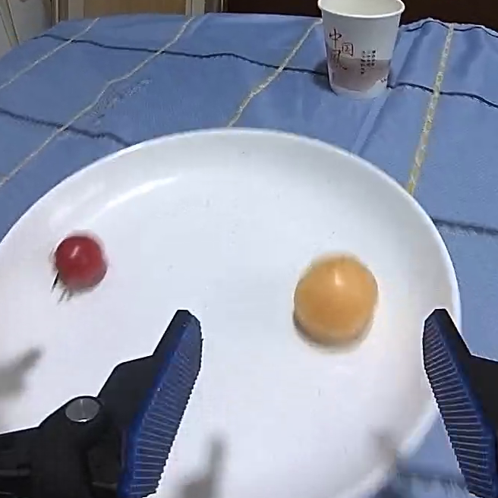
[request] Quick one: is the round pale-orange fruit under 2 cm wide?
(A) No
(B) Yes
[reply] A
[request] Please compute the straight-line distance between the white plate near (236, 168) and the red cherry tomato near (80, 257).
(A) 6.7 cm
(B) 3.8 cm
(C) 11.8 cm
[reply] C
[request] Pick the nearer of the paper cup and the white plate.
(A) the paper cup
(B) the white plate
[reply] B
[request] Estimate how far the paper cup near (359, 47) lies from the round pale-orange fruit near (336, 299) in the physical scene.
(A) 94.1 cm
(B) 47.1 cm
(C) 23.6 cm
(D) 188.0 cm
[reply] C
